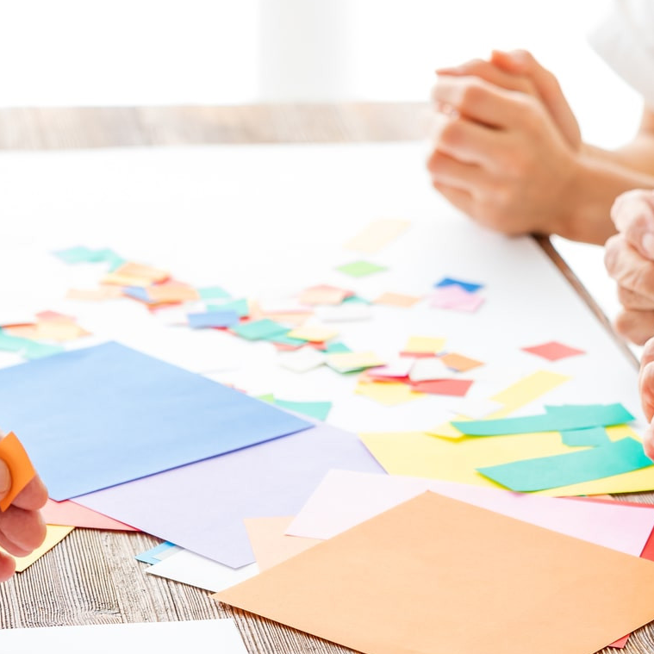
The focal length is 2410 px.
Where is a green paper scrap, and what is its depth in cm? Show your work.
Pixel: (549, 421)
Edges: (456, 428), (632, 414)
Span in the image = sqrt((632 - 456)^2 + (428 - 414)^2) = 177 px
Actual span ≈ 9.9 cm
Distance = focal length * actual span / span in the image = 2410 * 9.9 / 177 = 134.8 cm
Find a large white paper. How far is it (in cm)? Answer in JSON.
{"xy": [196, 240], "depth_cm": 155.1}
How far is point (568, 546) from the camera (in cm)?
120.8
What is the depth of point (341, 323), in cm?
145.0
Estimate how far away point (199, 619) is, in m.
1.141
